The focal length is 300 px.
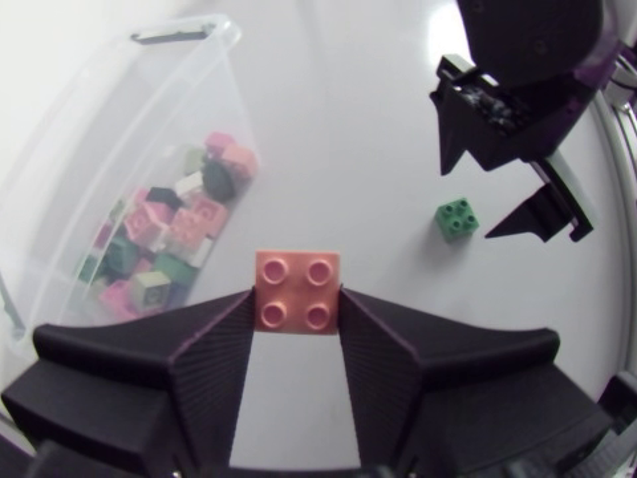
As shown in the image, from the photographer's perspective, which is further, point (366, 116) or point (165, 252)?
point (366, 116)

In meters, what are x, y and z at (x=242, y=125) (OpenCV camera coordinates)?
(-0.071, -0.106, 0.260)

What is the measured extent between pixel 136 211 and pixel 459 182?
0.294m

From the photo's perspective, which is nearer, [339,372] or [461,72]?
[461,72]

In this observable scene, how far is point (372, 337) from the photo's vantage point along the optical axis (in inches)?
2.75

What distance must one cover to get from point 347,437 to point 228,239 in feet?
0.743

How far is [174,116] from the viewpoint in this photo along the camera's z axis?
16.3 cm

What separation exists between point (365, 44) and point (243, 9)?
0.324 metres

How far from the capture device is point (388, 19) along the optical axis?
40.3cm

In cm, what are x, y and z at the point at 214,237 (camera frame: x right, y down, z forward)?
(-10.7, -0.1, 29.8)

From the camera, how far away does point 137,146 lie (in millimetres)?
146

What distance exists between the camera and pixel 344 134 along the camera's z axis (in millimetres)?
327

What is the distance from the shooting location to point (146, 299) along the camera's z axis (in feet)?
0.734

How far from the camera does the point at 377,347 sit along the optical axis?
0.066m

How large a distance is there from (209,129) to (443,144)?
19.2 centimetres

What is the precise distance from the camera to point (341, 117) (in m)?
0.336

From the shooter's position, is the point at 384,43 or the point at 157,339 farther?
the point at 384,43

